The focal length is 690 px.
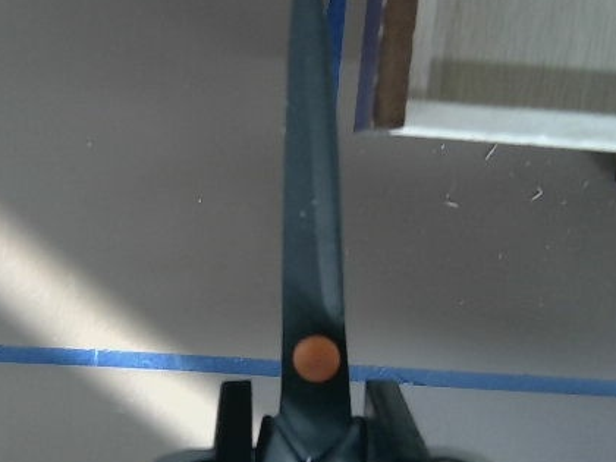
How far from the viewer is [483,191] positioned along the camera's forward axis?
38.5 cm

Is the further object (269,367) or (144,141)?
(269,367)

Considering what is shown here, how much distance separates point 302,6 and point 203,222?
243mm

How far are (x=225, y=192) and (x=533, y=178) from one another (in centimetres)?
16.9

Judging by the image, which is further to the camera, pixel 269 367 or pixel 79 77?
pixel 269 367

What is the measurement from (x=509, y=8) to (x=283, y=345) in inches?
6.62

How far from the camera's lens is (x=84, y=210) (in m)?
0.365

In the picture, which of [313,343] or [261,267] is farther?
[261,267]

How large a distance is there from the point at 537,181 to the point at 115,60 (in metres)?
0.237

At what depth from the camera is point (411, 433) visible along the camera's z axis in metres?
0.127

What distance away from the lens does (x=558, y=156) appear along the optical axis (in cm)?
38.7

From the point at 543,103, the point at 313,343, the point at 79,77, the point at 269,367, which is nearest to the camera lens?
the point at 313,343

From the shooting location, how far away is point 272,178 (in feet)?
1.223

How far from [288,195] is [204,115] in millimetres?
233

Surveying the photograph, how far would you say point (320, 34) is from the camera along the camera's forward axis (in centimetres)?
14.0

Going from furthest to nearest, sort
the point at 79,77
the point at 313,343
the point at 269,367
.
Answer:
the point at 269,367, the point at 79,77, the point at 313,343

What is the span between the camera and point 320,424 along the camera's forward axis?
144 mm

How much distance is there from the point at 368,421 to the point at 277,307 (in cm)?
24.0

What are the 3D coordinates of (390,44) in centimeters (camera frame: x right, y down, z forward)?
(2.3, -5.2, 19.6)

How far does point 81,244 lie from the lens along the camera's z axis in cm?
36.8

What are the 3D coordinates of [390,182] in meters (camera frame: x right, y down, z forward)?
(0.045, -0.026, 0.380)

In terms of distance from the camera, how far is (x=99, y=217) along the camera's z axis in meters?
0.367

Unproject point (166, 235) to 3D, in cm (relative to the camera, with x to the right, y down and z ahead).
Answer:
(-7.8, 0.2, 37.2)
